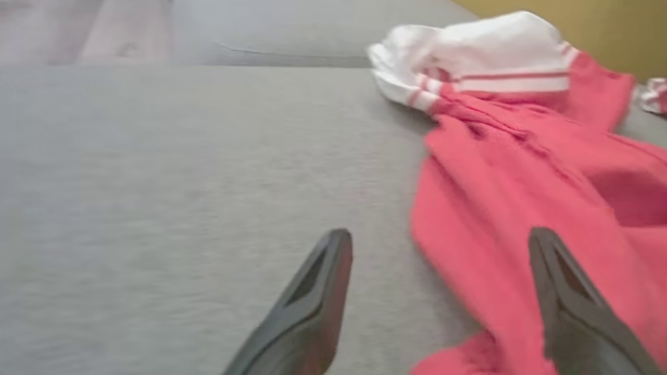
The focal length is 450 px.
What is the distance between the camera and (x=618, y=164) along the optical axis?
0.211 metres

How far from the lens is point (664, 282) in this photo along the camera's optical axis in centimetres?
17.4

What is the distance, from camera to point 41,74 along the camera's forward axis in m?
0.353

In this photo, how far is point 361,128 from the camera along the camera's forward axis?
30.7 centimetres

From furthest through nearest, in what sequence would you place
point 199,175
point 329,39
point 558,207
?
point 329,39 > point 199,175 > point 558,207

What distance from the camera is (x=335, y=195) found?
0.795 feet

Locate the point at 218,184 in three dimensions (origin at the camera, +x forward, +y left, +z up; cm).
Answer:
(24.4, 5.6, 0.1)

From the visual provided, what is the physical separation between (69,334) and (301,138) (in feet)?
0.521

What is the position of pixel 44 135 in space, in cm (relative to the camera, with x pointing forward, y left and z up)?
(27.7, 15.1, 2.7)

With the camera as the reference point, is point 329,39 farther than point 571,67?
Yes

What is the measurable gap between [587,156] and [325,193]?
14.0cm

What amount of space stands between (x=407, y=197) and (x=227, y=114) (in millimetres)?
135

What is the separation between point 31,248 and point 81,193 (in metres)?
0.038

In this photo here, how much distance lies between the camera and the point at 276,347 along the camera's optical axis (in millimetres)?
76

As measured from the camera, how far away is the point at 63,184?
0.780 ft

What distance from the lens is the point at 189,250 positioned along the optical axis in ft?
0.676

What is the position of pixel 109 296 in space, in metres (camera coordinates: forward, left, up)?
(0.185, 0.081, -0.041)

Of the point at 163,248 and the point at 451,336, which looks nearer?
the point at 451,336

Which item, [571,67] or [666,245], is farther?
[571,67]

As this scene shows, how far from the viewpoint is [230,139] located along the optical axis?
0.932ft

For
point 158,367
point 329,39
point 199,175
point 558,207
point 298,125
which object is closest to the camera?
point 158,367

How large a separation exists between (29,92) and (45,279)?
18.1 cm

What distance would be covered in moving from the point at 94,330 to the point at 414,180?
16.3cm
